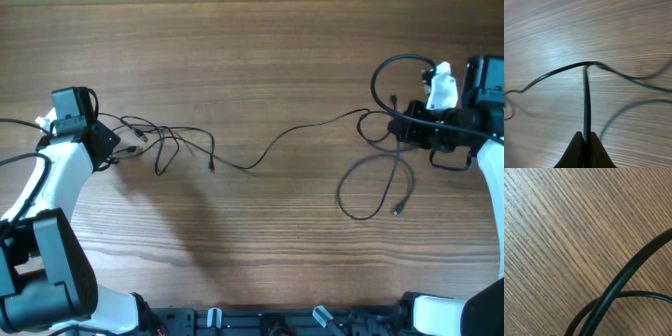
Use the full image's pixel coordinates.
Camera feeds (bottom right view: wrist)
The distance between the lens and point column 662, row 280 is 159mm.
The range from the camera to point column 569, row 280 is 147mm.
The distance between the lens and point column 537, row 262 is 144mm.
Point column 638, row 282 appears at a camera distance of 156mm.
